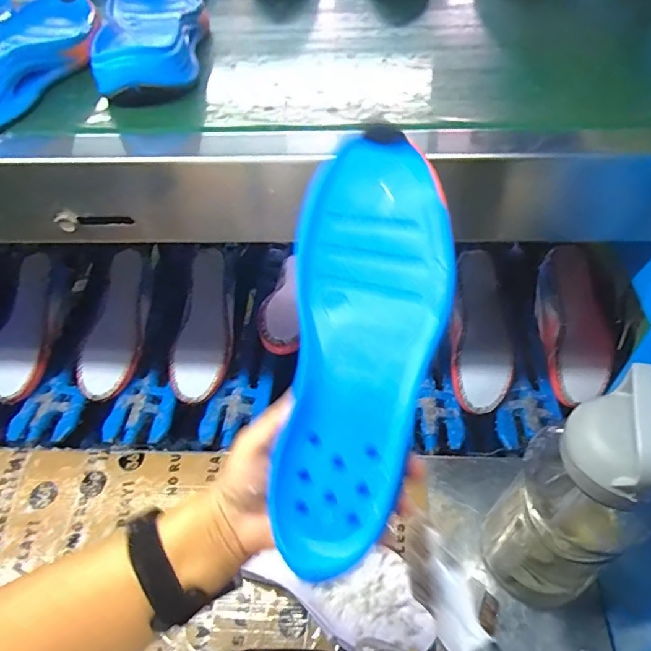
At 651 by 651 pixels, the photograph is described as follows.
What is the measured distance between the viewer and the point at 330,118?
0.43 meters

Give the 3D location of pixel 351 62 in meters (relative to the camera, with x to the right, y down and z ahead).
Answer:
(0.027, -0.259, 0.497)

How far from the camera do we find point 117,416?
74.4 cm

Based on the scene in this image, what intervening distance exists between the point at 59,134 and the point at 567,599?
2.212 feet

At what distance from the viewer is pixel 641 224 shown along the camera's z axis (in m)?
0.42

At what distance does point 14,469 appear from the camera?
0.66 m

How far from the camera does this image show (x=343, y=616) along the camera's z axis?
48.8cm

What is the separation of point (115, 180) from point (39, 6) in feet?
1.03

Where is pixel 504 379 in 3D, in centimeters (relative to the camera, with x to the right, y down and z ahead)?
(25.7, 7.8, 68.6)

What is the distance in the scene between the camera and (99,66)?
0.44 m

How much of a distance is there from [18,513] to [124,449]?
0.13 m

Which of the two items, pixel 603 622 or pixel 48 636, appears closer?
pixel 48 636

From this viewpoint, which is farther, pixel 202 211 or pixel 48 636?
pixel 202 211

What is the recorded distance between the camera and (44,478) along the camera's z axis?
642 mm

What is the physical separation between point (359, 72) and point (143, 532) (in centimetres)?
43.9

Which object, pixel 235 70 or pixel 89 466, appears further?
pixel 89 466

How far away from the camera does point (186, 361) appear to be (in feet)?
2.52

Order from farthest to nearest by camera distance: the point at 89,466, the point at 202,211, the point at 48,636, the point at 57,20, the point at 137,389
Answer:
the point at 137,389 > the point at 89,466 > the point at 57,20 > the point at 202,211 > the point at 48,636

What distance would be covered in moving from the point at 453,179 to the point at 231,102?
0.29 metres

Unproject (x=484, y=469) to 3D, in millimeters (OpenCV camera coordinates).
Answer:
(202, 183, 600)

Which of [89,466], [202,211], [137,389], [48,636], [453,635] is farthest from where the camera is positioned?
[137,389]

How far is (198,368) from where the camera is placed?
752mm

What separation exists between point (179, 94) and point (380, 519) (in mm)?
406
